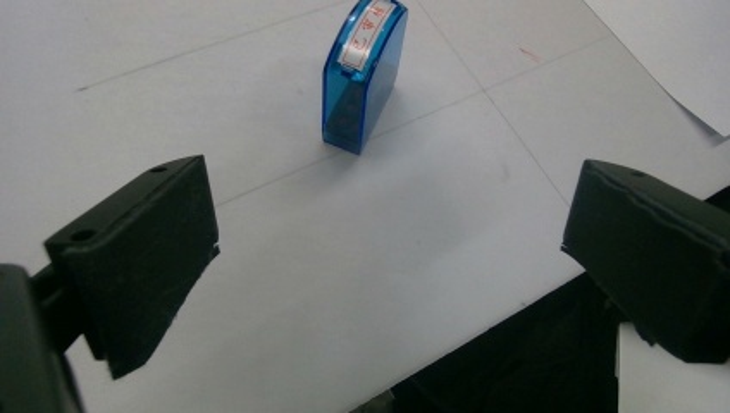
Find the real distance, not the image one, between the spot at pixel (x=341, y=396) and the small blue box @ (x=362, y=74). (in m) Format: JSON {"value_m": 0.126}
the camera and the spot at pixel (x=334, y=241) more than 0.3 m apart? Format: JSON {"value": false}
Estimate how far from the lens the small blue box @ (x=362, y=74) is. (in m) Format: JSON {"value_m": 0.141}
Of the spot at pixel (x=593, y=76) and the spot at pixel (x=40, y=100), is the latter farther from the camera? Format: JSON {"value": false}
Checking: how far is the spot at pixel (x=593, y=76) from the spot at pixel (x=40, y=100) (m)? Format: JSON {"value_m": 0.300}
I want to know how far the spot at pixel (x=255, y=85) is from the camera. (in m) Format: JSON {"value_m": 0.200}
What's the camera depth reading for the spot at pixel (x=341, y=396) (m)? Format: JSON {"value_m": 0.149}
